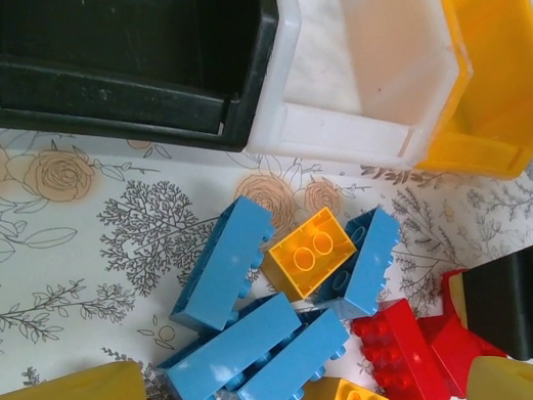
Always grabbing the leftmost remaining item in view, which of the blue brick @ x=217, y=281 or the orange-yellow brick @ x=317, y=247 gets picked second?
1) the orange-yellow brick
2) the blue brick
1) the orange-yellow brick
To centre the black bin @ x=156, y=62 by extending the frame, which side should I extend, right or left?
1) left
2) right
1) left
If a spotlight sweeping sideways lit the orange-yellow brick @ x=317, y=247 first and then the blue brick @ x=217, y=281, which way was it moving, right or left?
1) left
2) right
1) left
